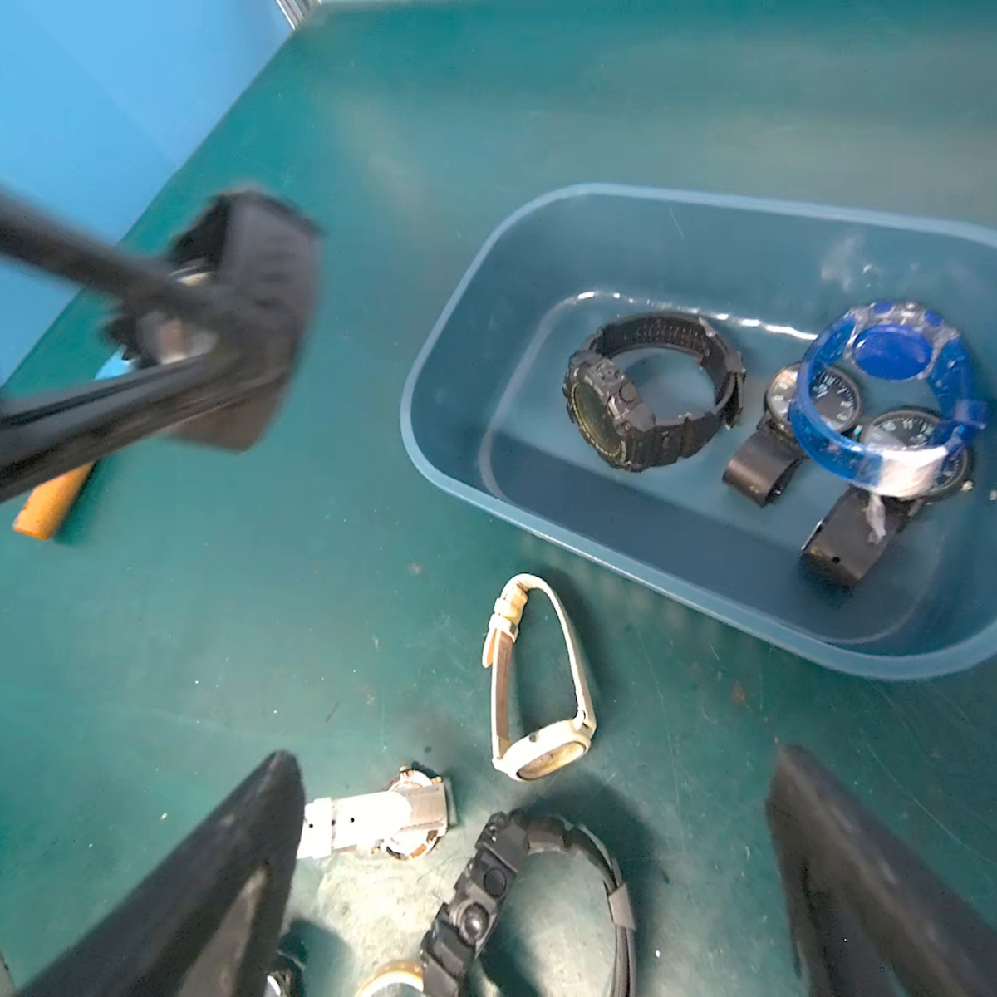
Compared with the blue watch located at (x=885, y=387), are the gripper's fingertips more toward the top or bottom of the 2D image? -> bottom
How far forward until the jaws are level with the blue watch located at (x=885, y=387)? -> 7.5in
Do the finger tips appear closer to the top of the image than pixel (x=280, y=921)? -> yes
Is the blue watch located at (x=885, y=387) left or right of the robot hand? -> right
